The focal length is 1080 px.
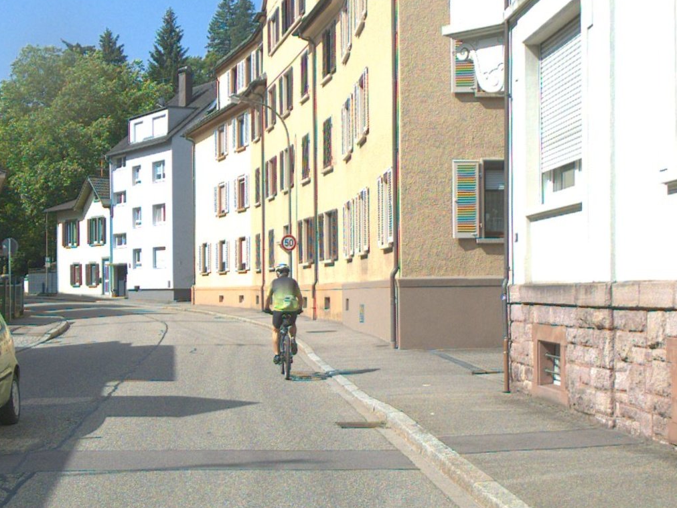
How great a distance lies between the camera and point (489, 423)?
35.2ft

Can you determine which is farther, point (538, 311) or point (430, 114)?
point (430, 114)

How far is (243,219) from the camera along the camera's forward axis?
52.6 m

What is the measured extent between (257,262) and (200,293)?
11.0 metres

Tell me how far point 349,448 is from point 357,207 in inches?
772

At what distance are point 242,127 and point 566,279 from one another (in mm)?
42490

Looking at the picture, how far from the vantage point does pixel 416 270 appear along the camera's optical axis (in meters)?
22.4

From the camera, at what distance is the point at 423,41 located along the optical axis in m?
22.6

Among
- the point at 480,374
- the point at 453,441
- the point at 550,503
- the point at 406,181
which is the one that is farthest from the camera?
the point at 406,181

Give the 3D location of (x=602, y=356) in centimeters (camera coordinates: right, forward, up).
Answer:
(245, 1033, -92)

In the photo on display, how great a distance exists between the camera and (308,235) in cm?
3965

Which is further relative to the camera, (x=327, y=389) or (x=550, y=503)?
(x=327, y=389)

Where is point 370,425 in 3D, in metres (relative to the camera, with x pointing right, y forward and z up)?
(0.34, 11.61, -1.75)

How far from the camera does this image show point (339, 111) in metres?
34.1

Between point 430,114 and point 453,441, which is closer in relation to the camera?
point 453,441

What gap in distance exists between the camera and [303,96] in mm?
39636

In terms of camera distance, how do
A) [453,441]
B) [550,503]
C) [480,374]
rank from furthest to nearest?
[480,374], [453,441], [550,503]

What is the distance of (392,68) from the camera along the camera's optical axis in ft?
78.3

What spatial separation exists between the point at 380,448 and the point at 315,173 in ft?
90.6

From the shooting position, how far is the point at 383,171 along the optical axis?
988 inches

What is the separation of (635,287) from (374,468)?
273 centimetres

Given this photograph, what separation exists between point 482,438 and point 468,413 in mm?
1705

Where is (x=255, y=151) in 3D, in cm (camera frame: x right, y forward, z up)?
(-384, 4995, 453)
